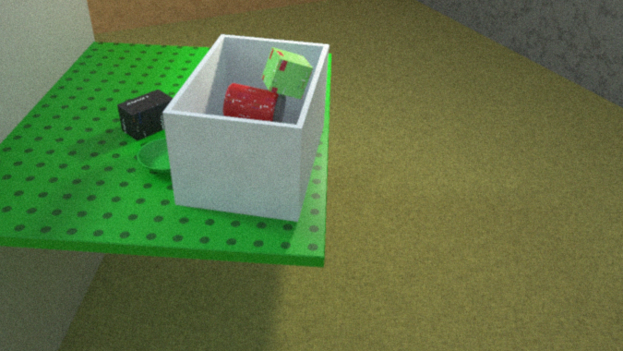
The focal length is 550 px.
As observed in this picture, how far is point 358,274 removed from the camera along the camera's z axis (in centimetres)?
195.9

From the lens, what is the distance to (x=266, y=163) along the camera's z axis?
1.030m

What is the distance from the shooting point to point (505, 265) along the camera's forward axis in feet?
6.664

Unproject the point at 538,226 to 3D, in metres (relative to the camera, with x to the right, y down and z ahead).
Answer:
(0.906, 0.205, 2.216)

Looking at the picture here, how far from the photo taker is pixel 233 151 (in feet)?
3.365

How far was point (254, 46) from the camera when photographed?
1295 mm

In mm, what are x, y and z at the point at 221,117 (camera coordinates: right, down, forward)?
(-164, -105, 991)

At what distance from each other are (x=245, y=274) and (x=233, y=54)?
2.929ft

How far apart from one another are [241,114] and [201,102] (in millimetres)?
103

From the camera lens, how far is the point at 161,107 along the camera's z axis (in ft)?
4.341

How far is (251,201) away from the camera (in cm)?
109.1

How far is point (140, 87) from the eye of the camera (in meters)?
1.535

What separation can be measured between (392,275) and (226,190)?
104.5 cm

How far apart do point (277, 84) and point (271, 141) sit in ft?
0.648

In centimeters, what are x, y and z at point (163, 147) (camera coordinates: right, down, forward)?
(-34.7, -6.6, 127.1)

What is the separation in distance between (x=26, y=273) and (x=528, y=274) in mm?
1648

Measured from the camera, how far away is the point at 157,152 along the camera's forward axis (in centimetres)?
126.1

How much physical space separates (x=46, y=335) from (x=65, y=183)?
25.49 inches
